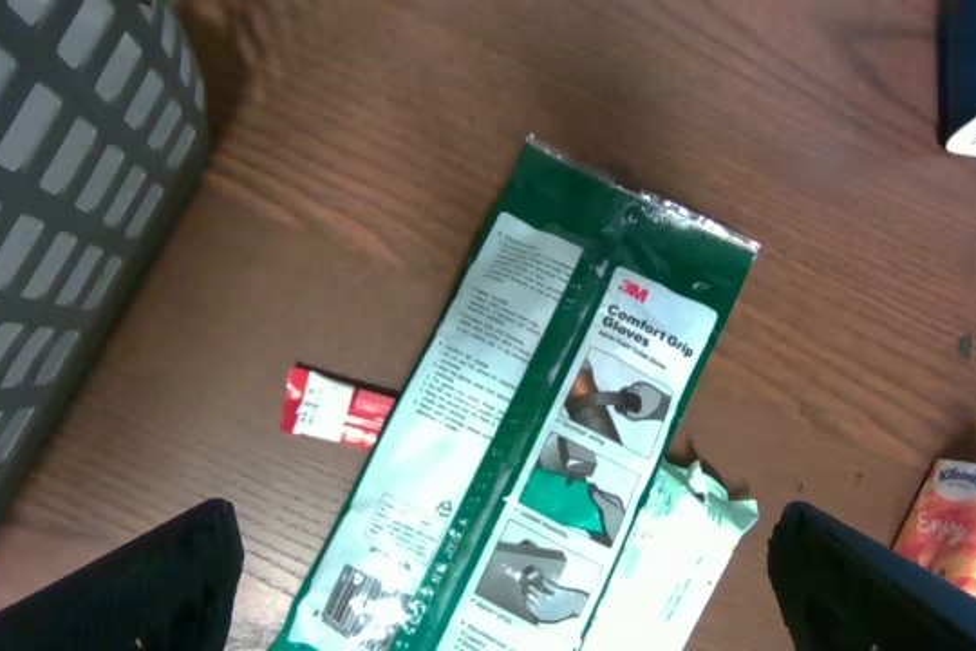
Question: How far left or right, up or down, and forward or back must the fingertips move to reach the green glove package at (467, 563)? I need it in centimetres. Leave out the unit. Use signs: + is right and up and forward.
Answer: -1.6, -15.5, 13.3

Question: How far apart are the jaw tips and the small red packet at (338, 407)? I need it in centimetres. Leave out the unit.
Answer: 22.4

